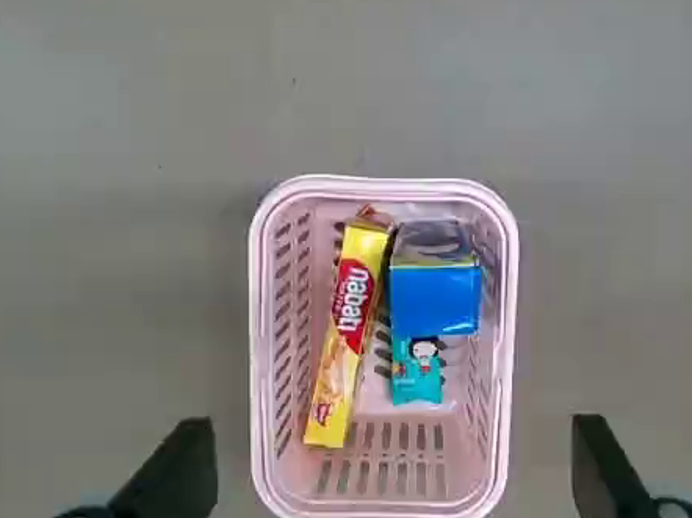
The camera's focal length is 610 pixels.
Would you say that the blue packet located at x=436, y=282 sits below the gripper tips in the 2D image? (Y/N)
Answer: N.
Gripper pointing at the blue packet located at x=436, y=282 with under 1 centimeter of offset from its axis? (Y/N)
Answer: N
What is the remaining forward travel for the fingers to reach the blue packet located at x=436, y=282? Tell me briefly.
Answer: 27.3 centimeters from the fingertips.
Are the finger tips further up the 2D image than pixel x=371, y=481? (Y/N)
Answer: Y.
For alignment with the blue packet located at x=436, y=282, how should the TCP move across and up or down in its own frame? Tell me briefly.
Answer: Go 1.0 centimeters right and 3.1 centimeters down.
